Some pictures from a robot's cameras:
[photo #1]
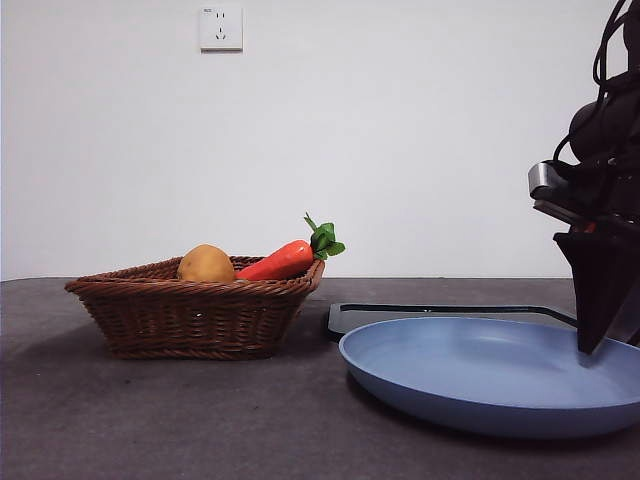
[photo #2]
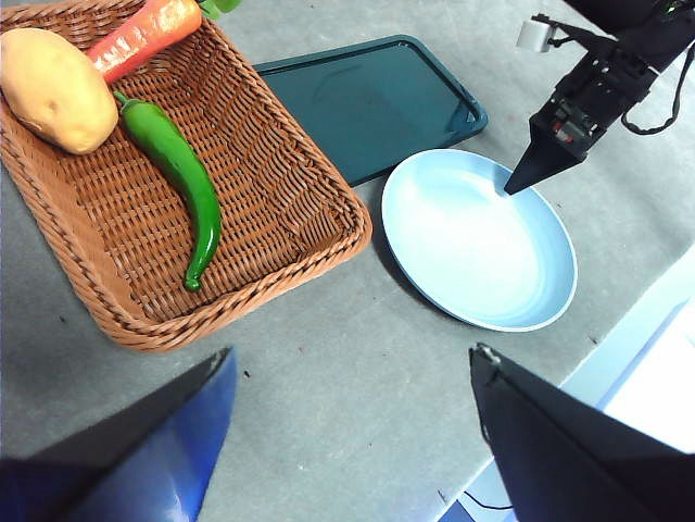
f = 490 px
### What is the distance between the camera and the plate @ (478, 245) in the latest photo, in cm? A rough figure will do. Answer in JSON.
{"value_cm": 47}

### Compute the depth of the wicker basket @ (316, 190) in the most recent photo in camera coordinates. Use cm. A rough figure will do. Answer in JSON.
{"value_cm": 38}

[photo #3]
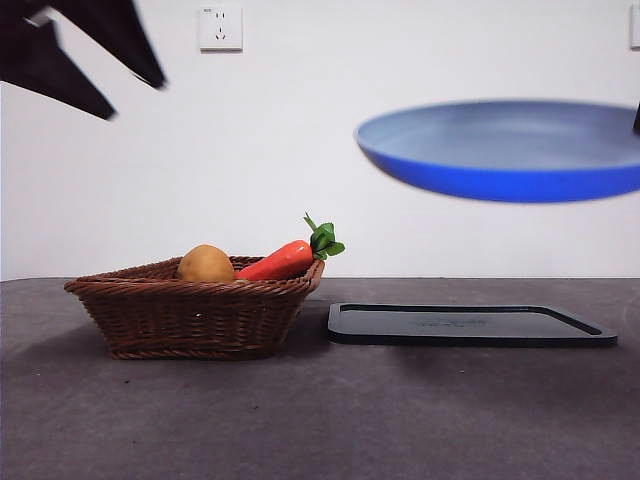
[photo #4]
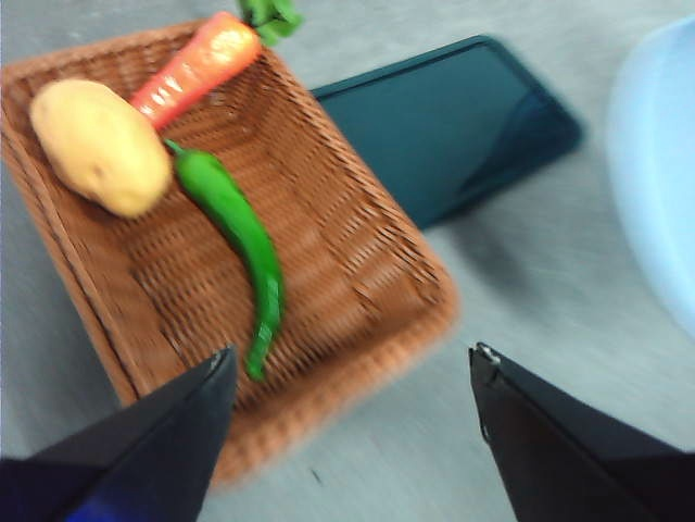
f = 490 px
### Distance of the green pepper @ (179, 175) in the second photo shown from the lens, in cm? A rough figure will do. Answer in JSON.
{"value_cm": 37}

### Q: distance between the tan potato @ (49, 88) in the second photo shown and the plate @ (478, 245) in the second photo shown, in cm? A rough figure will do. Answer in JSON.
{"value_cm": 37}

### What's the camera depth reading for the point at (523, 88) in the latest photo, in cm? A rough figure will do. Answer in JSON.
{"value_cm": 51}

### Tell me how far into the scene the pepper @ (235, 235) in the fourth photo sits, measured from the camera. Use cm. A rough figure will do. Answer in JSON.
{"value_cm": 33}

